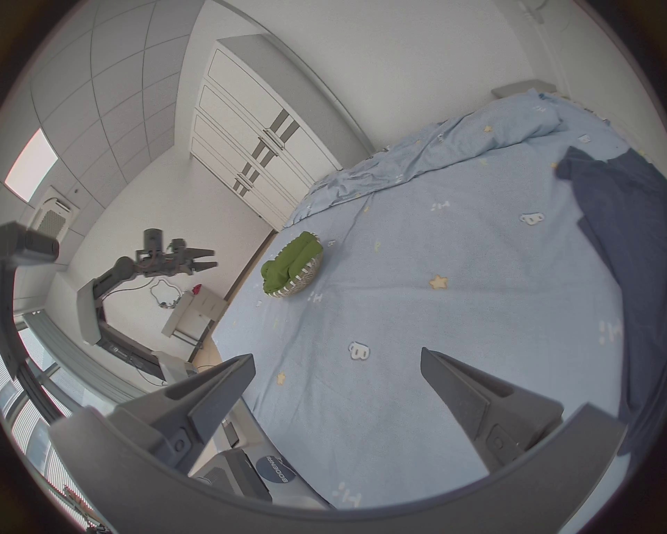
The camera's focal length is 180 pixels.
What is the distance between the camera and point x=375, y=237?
Its depth is about 0.53 metres.
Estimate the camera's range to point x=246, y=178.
About 1.88 metres from the camera.
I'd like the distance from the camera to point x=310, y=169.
It's roughly 1.46 metres from the lens.
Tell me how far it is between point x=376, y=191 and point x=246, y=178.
They're about 1.82 metres apart.
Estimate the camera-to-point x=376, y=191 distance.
The depth is 0.72 metres.
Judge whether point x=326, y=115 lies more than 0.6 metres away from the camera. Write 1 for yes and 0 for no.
1
